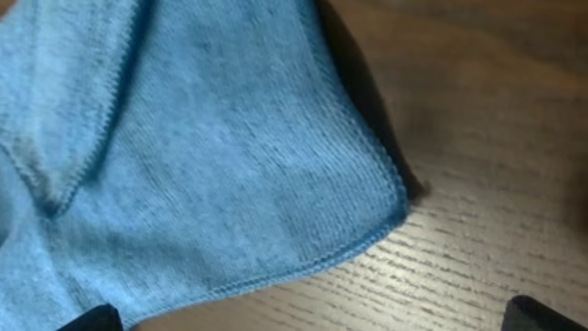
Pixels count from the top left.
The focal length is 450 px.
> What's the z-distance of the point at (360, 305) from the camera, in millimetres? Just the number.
145
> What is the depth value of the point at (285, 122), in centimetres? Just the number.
13.8
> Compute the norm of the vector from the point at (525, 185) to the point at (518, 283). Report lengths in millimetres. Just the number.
27
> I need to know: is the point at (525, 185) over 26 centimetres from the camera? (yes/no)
No.
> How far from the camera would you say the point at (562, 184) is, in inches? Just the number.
4.1
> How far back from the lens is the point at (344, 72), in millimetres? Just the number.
132
